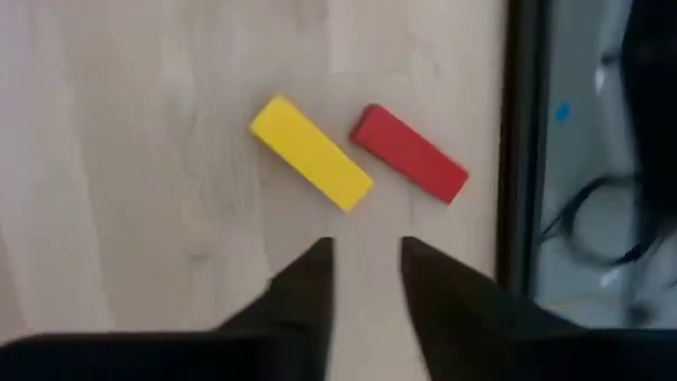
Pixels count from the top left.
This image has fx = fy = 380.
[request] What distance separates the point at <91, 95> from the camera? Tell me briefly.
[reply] Looks like 19.6 cm.
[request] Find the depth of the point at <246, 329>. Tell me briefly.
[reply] It's 5.6 cm away.
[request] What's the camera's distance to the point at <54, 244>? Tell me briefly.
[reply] 20.7 cm, roughly.
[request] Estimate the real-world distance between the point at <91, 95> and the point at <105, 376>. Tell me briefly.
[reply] About 20.7 cm, straight-line.
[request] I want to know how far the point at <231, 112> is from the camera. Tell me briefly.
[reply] Roughly 21.3 cm from the viewpoint.
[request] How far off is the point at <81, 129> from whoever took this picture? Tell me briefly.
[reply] 19.8 cm.
